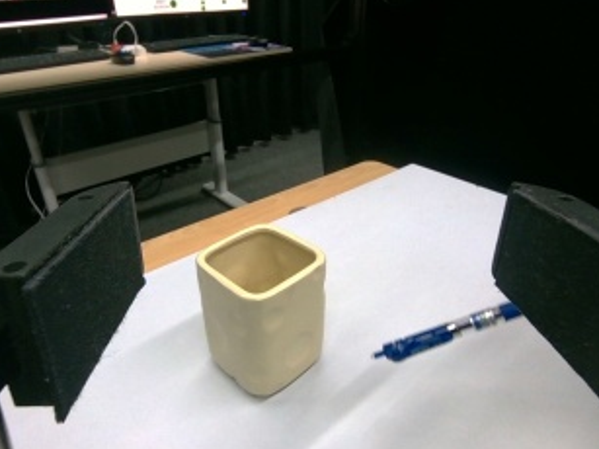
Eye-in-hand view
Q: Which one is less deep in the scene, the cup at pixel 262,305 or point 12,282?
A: Closer: point 12,282
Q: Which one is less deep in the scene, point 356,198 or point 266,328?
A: Closer: point 266,328
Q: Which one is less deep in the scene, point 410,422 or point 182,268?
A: Closer: point 410,422
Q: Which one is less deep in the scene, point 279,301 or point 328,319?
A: Closer: point 279,301
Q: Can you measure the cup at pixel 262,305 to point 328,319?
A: Best guess: 6.0in.
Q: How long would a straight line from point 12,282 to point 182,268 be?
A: About 17.6in.
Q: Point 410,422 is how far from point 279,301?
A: The distance is about 5.6in.
